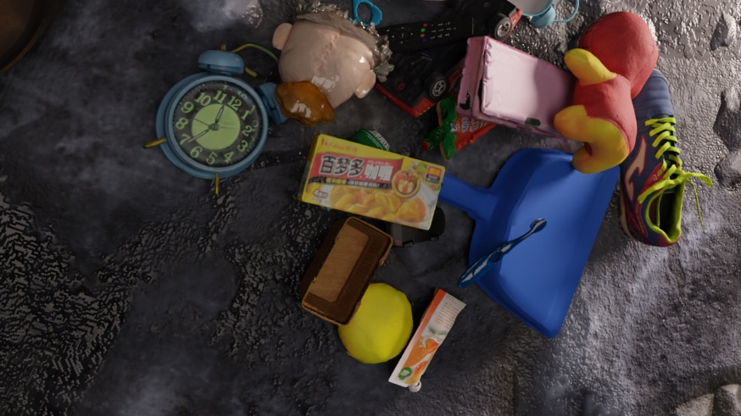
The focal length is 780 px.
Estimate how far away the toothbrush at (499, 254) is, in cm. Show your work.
Opposite edges: (457, 286), (543, 218)
Physical size across the view ≈ 12.9 cm
Apparent size = √((543 - 457)² + (286 - 218)²) = 110 px
Depth = focal length · physical size / apparent size = 780 · 12.9 / 110 = 91.5 cm
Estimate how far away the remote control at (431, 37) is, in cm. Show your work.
Opposite edges: (379, 33), (473, 20)
Physical size across the view ≈ 11.1 cm
Apparent size = √((473 - 379)² + (33 - 20)²) = 95 px
Depth = focal length · physical size / apparent size = 780 · 11.1 / 95 = 91.1 cm
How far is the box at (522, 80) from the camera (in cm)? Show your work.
Opposite edges: (461, 73), (571, 100)
Physical size across the view ≈ 13.4 cm
Apparent size = √((571 - 461)² + (100 - 73)²) = 113 px
Depth = focal length · physical size / apparent size = 780 · 13.4 / 113 = 92.5 cm
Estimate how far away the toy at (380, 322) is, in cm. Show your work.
Opposite edges: (404, 293), (355, 359)
Physical size across the view ≈ 9.6 cm
Apparent size = √((404 - 355)² + (359 - 293)²) = 82 px
Depth = focal length · physical size / apparent size = 780 · 9.6 / 82 = 91.3 cm
